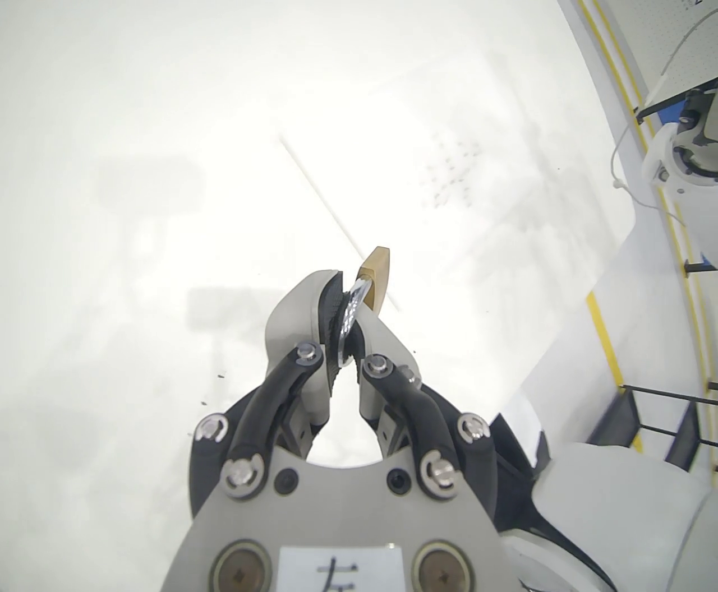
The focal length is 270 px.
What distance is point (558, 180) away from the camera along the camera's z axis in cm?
39.6

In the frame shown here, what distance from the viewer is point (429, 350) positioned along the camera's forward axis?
11.75 inches

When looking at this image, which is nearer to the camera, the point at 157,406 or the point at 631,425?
the point at 157,406

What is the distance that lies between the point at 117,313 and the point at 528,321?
1.497ft

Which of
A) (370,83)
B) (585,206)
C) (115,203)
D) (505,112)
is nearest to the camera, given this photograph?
(115,203)

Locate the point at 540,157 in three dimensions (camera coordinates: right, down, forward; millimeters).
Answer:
(278, -202, 376)

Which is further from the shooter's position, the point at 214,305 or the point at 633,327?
the point at 633,327

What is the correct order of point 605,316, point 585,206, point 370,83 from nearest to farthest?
point 370,83
point 585,206
point 605,316

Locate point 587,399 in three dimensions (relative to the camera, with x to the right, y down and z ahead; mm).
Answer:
(1537, 671, 1642)

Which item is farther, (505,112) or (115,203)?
(505,112)

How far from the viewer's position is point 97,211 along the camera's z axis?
0.592 feet

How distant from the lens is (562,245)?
40.1 centimetres

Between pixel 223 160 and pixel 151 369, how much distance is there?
172mm

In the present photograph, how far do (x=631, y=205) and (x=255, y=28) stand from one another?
73.4 centimetres

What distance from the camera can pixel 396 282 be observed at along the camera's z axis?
0.279 m

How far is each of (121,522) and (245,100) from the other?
351 mm

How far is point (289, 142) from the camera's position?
0.767ft

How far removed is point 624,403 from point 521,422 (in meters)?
1.635

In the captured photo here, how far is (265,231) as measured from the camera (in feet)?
0.745

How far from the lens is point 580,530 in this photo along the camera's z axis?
348 millimetres

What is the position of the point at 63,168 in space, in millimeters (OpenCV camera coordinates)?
(-200, -89, 171)

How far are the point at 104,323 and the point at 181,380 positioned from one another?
0.222ft

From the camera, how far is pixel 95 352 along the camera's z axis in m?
0.181
